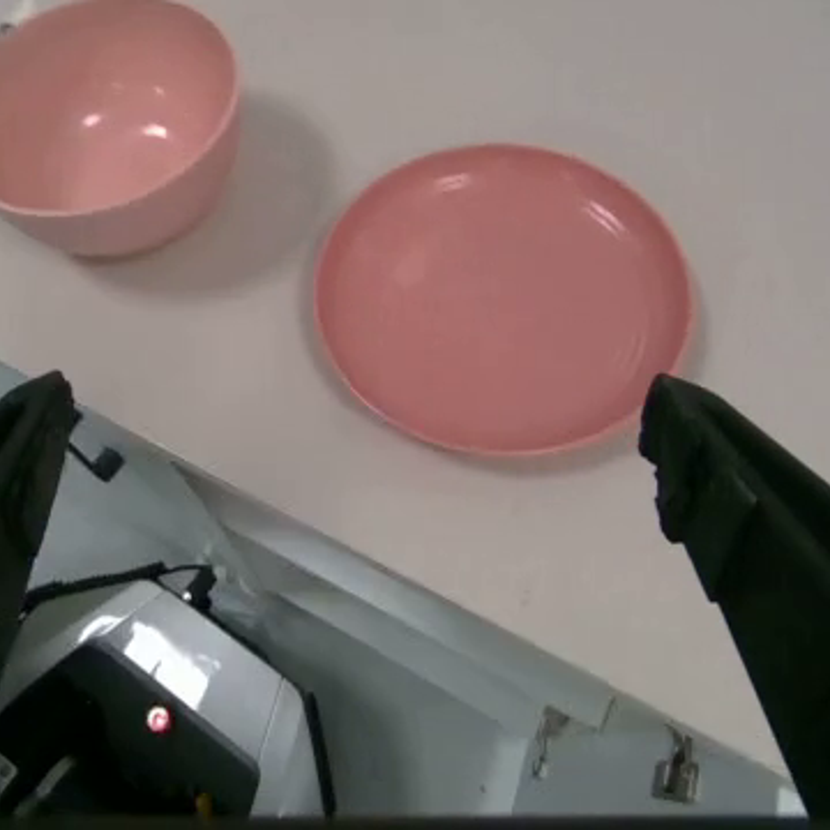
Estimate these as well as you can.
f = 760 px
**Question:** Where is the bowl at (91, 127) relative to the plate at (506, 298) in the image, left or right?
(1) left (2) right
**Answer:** (1)

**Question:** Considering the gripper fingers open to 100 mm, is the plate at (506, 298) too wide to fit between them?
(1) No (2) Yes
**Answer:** (2)

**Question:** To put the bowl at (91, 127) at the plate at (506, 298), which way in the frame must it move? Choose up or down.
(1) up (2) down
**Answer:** (2)

